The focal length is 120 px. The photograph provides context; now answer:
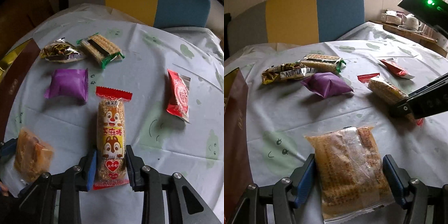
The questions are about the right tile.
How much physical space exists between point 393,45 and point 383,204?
0.493 meters

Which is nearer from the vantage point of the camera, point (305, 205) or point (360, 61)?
point (305, 205)

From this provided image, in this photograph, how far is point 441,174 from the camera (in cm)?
9.3

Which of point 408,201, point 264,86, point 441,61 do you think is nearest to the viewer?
point 408,201

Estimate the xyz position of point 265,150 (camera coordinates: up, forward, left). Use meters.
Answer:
(-0.044, 0.127, 0.087)

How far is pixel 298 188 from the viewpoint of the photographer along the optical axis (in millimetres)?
67

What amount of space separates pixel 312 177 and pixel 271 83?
0.683ft

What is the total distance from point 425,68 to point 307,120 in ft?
1.148

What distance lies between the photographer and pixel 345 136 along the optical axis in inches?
4.32

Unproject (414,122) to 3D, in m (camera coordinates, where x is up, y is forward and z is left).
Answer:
(-0.012, 0.145, -0.107)

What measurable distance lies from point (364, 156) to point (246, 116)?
0.189 m

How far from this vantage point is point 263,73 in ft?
0.665

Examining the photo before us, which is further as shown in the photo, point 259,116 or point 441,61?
point 441,61

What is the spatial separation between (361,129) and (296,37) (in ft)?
2.968

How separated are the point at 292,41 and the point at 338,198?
0.954 m

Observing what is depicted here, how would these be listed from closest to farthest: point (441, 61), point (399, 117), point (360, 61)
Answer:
point (399, 117), point (360, 61), point (441, 61)

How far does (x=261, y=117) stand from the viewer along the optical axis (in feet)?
0.539

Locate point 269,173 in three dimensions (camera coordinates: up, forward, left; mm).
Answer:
(-64, 108, 74)

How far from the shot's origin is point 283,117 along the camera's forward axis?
16.4cm

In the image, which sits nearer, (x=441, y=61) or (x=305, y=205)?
(x=305, y=205)

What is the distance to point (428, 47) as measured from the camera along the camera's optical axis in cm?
95.9

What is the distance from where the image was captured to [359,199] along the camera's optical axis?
79 millimetres

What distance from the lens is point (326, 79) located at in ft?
0.565
